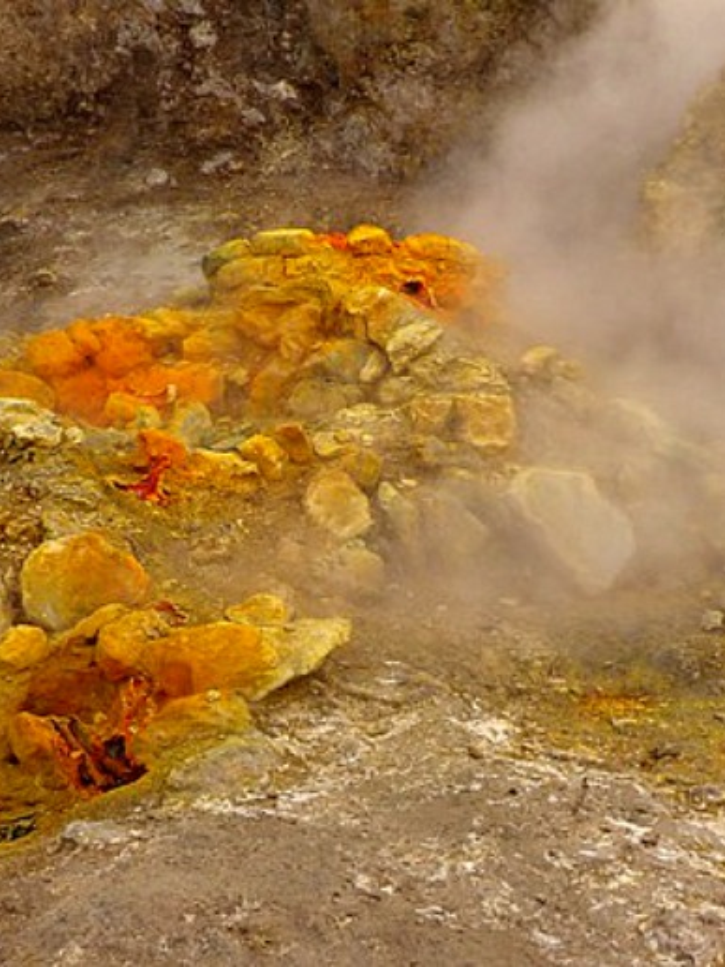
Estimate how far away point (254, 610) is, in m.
4.500
